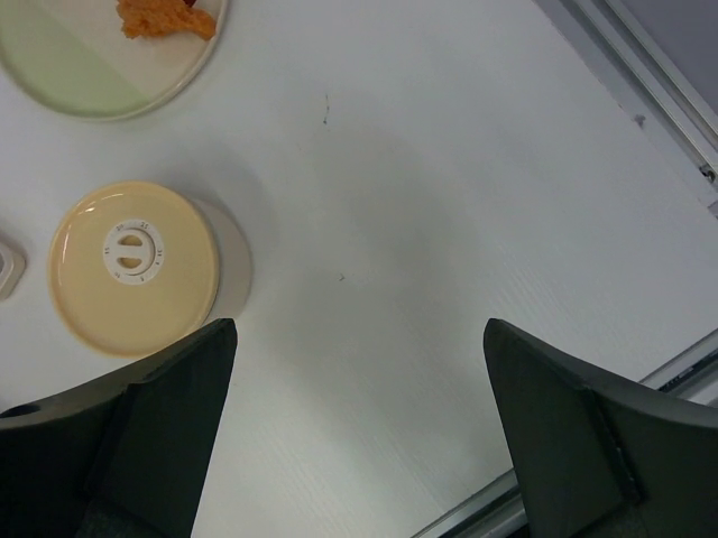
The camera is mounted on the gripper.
1. How much is the distance from point [659, 333] to point [167, 90]?
(A) 0.410 metres
(B) 0.272 metres
(A)
2. Depth estimate for point [561, 99], please.
(A) 0.319 metres
(B) 0.189 metres
(A)
3. Estimate depth: point [650, 302].
(A) 0.101 metres
(B) 0.309 metres
(C) 0.177 metres
(B)
4. I'd like to know the distance between point [561, 99] and point [435, 204].
(A) 0.248 metres
(B) 0.119 metres
(B)
5. Length of the straight line joining point [564, 274] and point [650, 302]?
(A) 0.062 metres
(B) 0.119 metres
(C) 0.227 metres
(D) 0.032 metres
(A)
6. Tell me the distance between the camera and point [490, 478].
(A) 0.185 metres
(B) 0.943 metres
(C) 0.548 metres
(D) 0.318 metres
(D)
